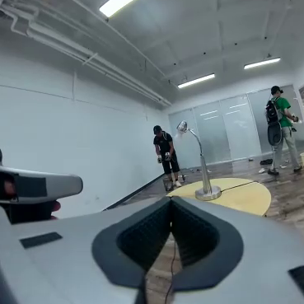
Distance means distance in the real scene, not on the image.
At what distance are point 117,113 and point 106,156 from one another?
1.22 metres

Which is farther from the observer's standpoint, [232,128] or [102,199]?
[232,128]

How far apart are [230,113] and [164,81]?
3.05 meters

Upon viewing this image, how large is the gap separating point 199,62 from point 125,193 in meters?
4.65

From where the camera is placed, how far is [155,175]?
4145mm

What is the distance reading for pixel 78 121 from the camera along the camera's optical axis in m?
2.21

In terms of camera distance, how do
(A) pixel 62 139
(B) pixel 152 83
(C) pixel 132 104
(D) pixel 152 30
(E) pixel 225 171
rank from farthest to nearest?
(B) pixel 152 83, (C) pixel 132 104, (E) pixel 225 171, (D) pixel 152 30, (A) pixel 62 139

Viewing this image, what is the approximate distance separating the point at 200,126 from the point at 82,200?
4.59m

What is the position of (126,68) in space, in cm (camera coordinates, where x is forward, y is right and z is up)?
(333.8, -86.8, 254.6)

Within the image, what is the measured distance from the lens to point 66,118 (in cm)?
201.7

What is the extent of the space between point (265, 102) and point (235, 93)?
127.2 cm

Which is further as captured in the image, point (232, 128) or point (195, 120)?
point (195, 120)

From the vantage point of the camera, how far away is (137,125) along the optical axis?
3.81 metres

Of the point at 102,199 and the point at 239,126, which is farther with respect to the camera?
the point at 239,126

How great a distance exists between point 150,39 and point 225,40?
93.84 inches

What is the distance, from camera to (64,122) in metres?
1.99

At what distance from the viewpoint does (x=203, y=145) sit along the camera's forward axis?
474.1cm

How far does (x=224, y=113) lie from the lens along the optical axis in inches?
164.08

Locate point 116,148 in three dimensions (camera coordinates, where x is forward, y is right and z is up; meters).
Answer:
(2.980, -0.855, 0.071)

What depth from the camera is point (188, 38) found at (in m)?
2.58

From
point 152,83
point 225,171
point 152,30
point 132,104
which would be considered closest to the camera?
point 152,30

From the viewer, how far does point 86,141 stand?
7.655 feet

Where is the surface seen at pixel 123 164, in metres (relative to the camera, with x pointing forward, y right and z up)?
(3.091, -0.695, -0.331)
